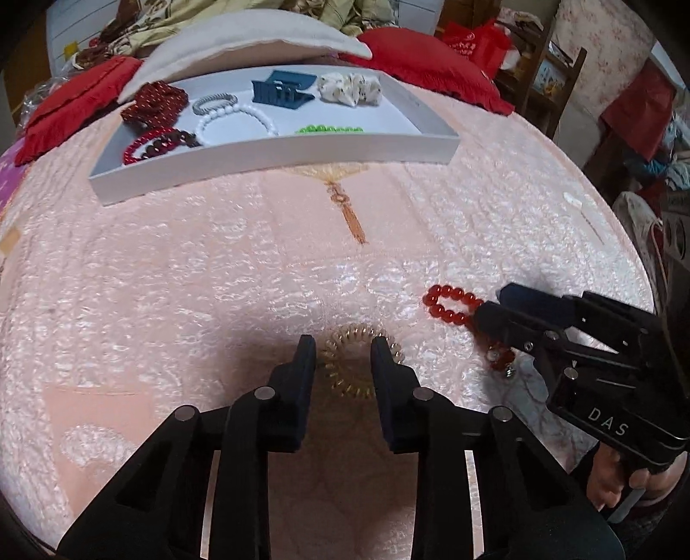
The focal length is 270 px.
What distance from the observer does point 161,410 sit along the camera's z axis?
0.097 m

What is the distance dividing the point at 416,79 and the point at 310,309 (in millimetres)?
489

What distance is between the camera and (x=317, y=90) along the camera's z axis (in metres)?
0.285

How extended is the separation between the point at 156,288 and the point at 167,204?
0.072 m

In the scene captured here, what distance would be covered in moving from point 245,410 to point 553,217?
13.69 inches

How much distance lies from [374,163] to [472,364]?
0.577 ft

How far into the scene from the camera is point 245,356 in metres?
0.120

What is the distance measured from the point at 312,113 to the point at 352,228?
0.563 ft

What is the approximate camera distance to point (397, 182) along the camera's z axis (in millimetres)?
205

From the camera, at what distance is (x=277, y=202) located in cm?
17.3

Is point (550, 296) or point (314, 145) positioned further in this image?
point (314, 145)

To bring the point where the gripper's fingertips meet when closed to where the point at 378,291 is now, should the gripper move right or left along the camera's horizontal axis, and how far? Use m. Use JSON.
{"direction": "right", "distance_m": 0.021}

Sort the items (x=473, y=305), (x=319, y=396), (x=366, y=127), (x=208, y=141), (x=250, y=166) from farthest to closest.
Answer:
(x=366, y=127)
(x=208, y=141)
(x=250, y=166)
(x=473, y=305)
(x=319, y=396)

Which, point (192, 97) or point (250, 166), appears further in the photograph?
point (192, 97)

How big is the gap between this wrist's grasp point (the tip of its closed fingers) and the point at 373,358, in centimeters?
2.6

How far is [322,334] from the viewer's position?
0.434ft

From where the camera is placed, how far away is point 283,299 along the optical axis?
13.9cm

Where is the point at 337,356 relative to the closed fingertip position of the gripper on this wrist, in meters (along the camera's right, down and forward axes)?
(-0.002, 0.002, -0.003)

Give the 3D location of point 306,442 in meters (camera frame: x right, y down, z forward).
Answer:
(-0.016, 0.073, 0.105)

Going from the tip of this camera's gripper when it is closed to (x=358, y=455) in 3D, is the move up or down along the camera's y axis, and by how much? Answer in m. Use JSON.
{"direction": "down", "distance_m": 0.046}

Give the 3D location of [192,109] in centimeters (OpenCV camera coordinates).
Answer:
(-18.4, -21.4, 23.8)

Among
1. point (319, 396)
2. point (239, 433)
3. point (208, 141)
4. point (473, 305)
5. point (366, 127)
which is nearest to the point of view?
point (239, 433)

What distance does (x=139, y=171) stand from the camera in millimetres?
144

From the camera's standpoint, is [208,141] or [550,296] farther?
[208,141]

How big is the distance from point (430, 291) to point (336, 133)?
13.4 centimetres

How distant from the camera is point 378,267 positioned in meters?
0.158

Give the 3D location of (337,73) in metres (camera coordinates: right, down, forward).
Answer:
(-0.005, -0.277, 0.272)
